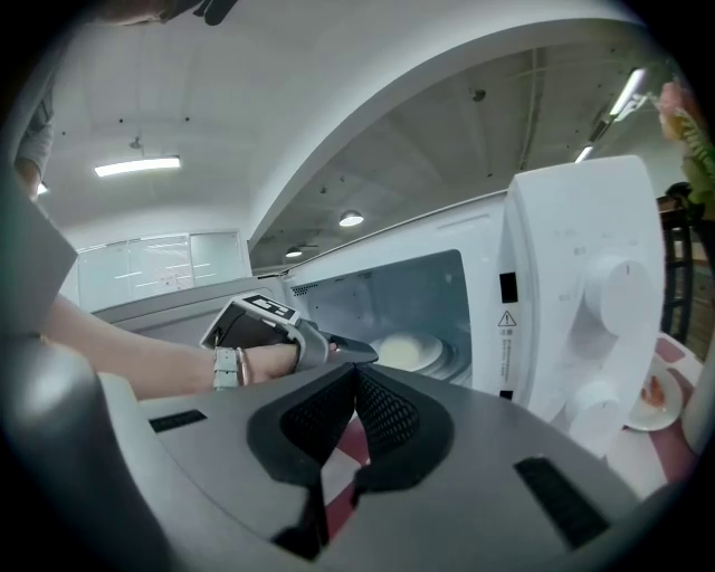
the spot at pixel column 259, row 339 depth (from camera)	15 centimeters
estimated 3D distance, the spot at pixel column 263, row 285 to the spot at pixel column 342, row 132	150 centimeters
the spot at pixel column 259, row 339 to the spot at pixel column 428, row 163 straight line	473 centimeters
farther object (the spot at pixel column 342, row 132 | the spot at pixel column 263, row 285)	the spot at pixel column 342, row 132
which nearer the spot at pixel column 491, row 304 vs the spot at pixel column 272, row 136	the spot at pixel column 491, row 304
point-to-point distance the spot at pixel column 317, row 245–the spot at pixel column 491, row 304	656 centimeters
